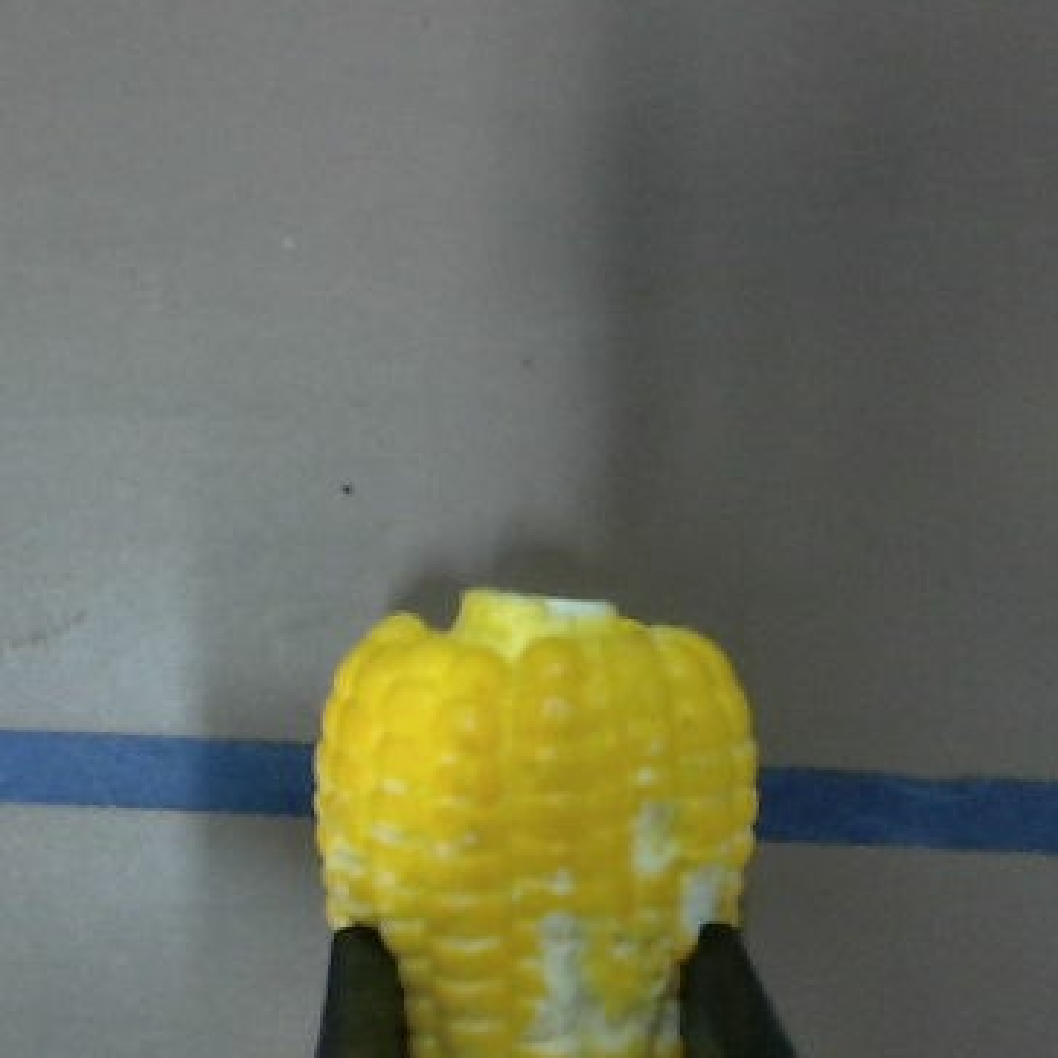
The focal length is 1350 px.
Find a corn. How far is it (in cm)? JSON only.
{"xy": [530, 768], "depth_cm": 13.5}
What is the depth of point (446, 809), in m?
0.135
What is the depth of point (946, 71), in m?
0.177
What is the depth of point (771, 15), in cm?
17.7
